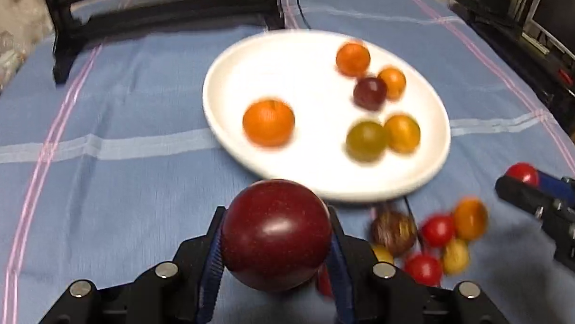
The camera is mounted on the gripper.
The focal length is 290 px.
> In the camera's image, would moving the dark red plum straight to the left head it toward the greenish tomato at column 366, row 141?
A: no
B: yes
A
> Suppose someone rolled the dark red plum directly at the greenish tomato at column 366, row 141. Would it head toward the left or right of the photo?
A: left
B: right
B
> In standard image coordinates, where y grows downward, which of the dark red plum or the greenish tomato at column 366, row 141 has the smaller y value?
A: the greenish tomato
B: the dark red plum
A
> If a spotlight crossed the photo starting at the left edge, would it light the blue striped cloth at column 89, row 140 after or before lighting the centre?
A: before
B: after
A
